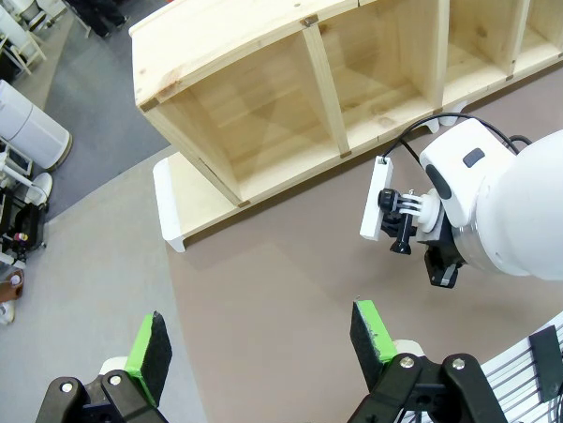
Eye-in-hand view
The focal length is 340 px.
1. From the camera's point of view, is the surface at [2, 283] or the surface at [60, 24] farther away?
The surface at [60, 24]
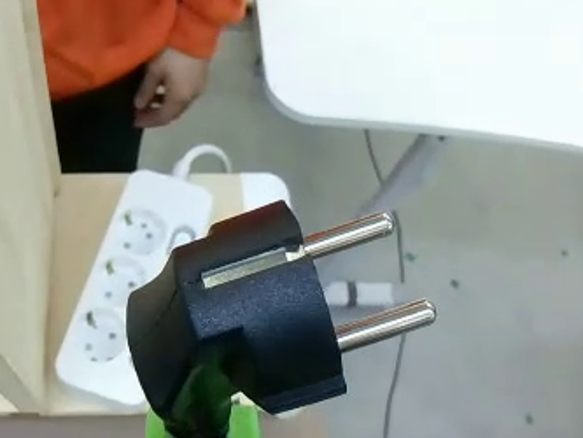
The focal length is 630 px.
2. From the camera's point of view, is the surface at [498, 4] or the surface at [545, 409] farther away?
The surface at [545, 409]
